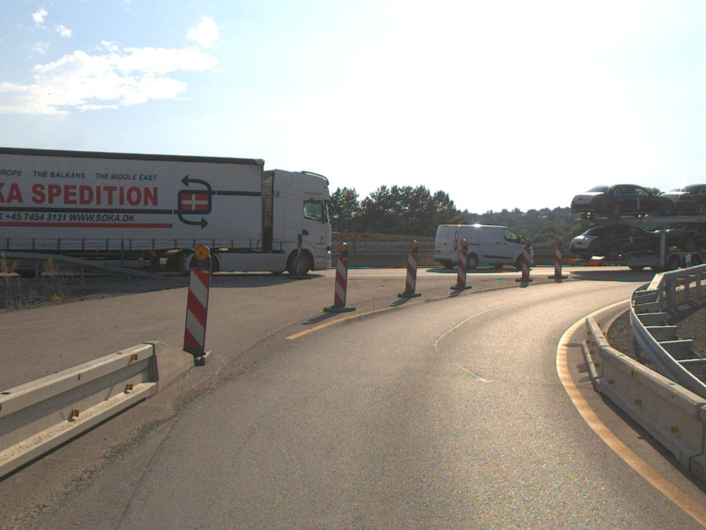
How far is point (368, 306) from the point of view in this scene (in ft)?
66.7

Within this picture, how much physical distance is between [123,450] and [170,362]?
2850 mm

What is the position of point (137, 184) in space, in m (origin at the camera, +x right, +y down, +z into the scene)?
(-7.34, -2.62, 28.38)

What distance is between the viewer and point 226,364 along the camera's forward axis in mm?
10984

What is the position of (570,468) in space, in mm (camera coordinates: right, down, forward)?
(1613, 1440, 6352)

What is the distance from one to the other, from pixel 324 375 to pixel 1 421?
5445mm

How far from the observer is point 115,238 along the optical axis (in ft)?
91.9

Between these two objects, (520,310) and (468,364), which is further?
(520,310)

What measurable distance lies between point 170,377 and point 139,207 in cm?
2025

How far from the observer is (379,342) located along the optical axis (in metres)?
14.0

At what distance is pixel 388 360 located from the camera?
474 inches

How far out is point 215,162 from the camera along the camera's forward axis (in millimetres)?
29634

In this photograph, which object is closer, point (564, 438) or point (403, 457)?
point (403, 457)

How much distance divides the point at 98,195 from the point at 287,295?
29.8 ft

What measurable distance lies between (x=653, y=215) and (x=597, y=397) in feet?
104

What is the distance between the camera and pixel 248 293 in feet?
74.9

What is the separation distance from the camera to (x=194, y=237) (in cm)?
2939

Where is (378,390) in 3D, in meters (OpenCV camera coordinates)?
(0.29, 1.35, 9.60)

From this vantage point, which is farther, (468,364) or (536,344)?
(536,344)

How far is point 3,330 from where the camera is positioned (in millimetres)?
13397

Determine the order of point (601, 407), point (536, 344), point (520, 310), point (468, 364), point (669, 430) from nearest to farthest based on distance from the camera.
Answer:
point (669, 430)
point (601, 407)
point (468, 364)
point (536, 344)
point (520, 310)

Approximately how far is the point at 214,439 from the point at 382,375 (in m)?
4.25

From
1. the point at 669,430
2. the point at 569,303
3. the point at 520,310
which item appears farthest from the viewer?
the point at 569,303
